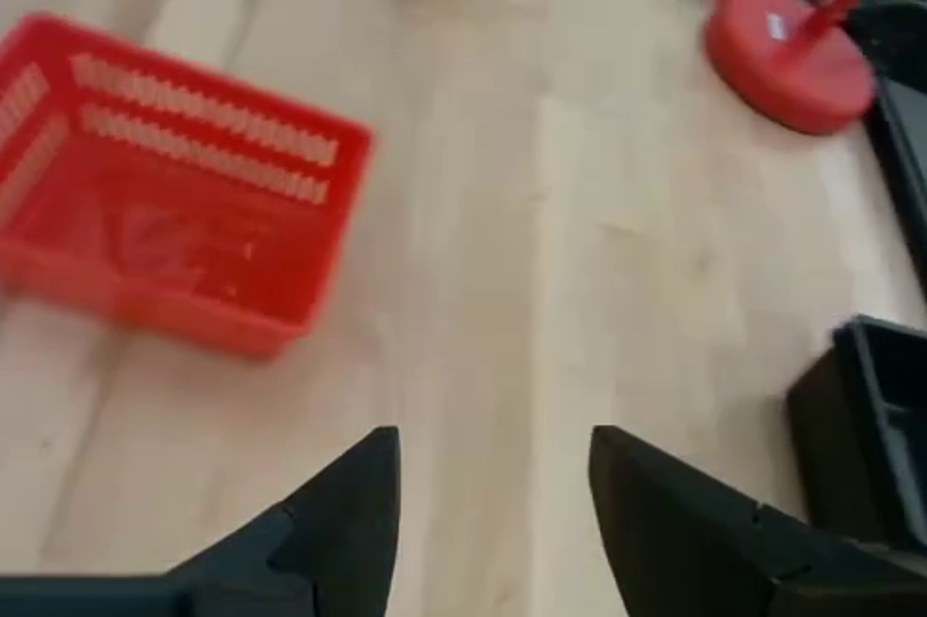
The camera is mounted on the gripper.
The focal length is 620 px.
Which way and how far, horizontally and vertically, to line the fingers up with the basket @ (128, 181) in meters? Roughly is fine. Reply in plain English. That's 0.16 m to the left and 0.03 m up.
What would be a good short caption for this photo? Gripper above a wooden tabletop with containers
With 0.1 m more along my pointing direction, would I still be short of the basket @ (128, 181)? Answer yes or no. yes
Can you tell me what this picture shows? A robot gripper's two dark fingers reach over a pale wooden surface with a red plastic basket on the left, and a round red object and black containers on the right.
